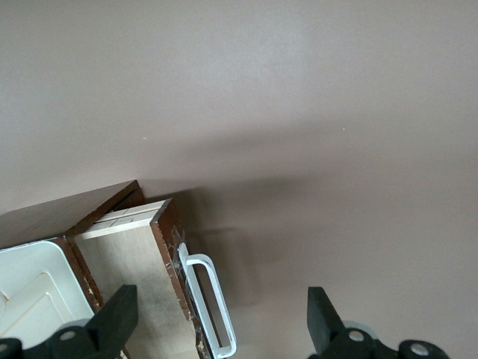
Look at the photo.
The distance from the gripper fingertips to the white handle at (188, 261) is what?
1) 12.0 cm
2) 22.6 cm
2) 22.6 cm
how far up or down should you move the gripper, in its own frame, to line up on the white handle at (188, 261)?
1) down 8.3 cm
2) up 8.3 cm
1) down 8.3 cm
